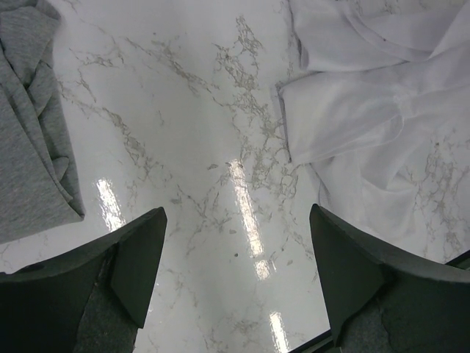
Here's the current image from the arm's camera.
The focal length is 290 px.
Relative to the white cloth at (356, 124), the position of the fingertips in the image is lower.
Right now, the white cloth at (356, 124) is 12.8 inches from the gripper tips.
